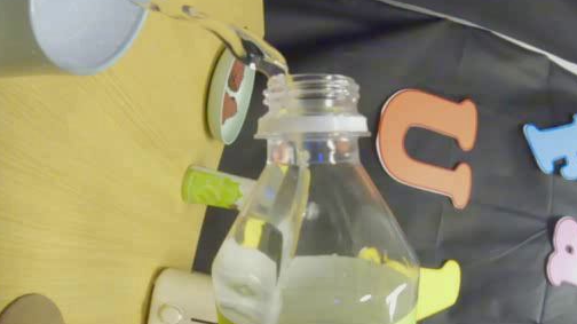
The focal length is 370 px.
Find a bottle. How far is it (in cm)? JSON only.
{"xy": [316, 298], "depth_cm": 8.8}
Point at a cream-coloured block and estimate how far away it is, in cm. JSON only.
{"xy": [179, 313], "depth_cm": 40.9}
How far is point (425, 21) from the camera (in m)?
0.899
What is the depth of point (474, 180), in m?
0.850
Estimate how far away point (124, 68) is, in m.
0.293
